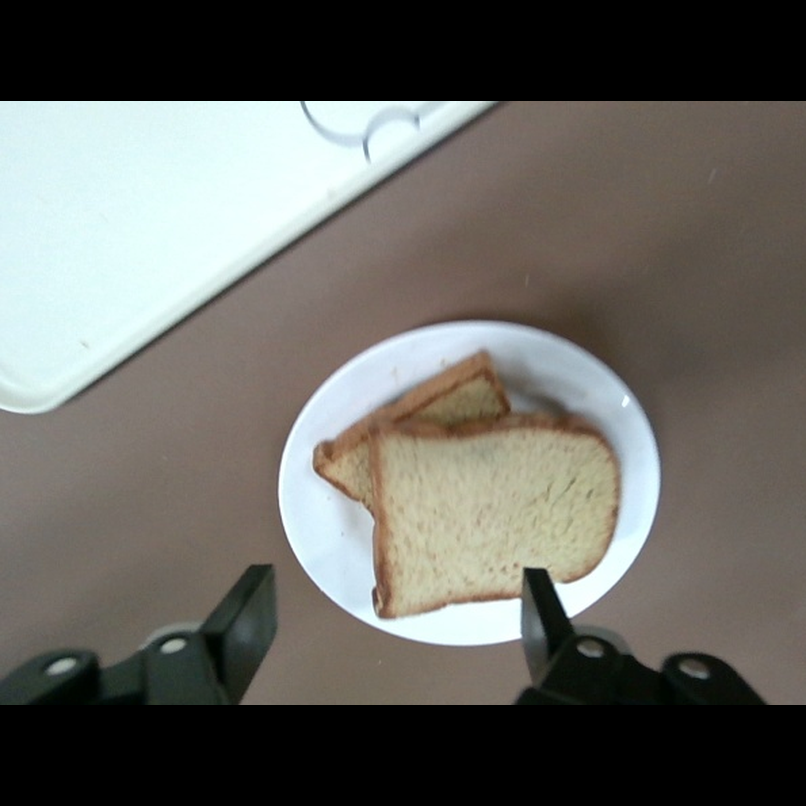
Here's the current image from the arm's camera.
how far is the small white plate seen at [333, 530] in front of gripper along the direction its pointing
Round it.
17 centimetres
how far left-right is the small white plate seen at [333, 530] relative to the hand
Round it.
left: 5 centimetres
